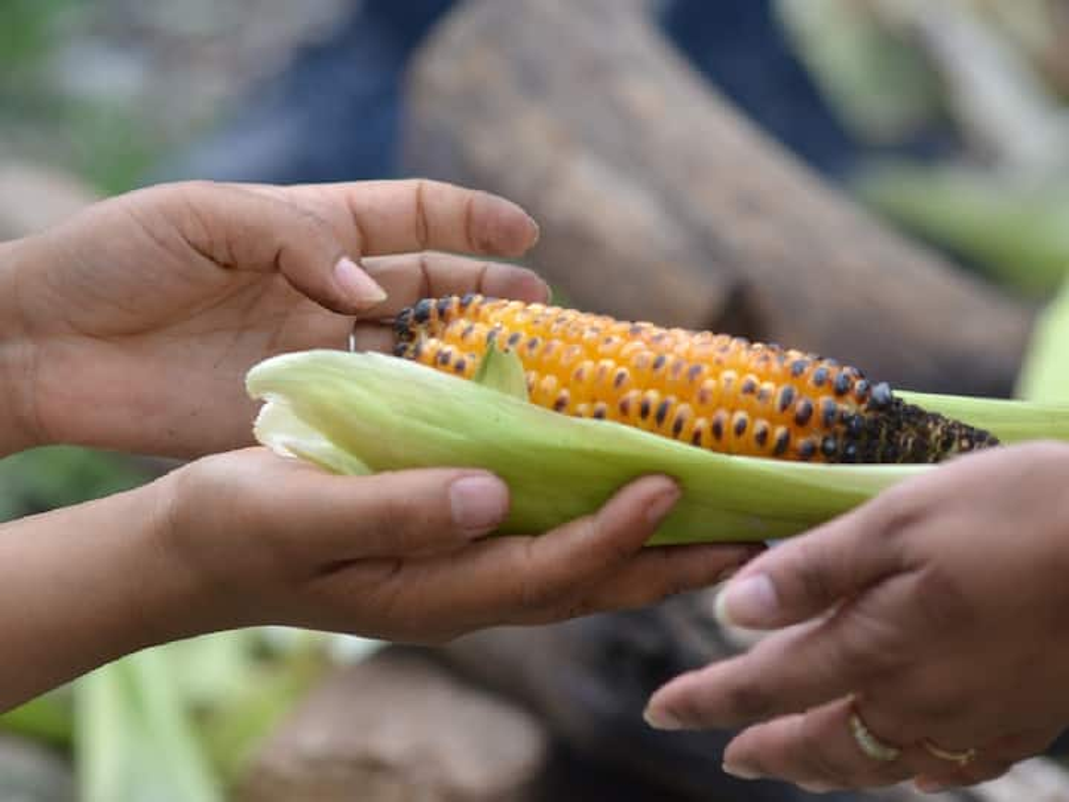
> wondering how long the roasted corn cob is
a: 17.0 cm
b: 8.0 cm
a
